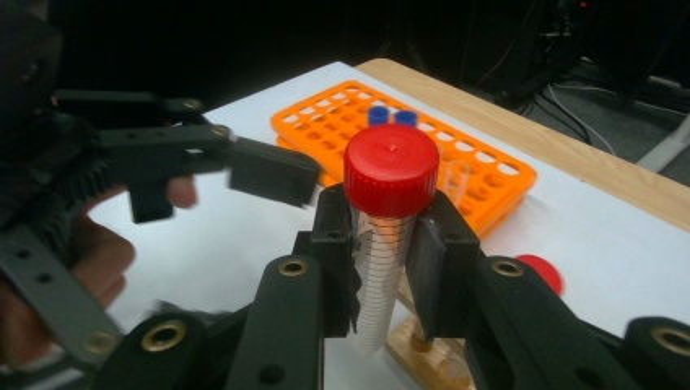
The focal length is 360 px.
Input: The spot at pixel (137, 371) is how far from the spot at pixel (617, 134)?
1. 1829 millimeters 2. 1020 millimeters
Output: 1
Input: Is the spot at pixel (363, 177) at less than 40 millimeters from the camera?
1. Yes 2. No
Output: 2
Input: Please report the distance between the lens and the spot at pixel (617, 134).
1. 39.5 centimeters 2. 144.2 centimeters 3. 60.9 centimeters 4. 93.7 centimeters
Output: 2
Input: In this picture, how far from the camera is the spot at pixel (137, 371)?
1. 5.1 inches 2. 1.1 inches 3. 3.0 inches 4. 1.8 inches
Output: 4
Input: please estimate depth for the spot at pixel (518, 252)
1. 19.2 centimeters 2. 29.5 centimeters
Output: 2
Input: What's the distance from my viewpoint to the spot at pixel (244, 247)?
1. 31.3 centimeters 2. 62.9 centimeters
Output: 1
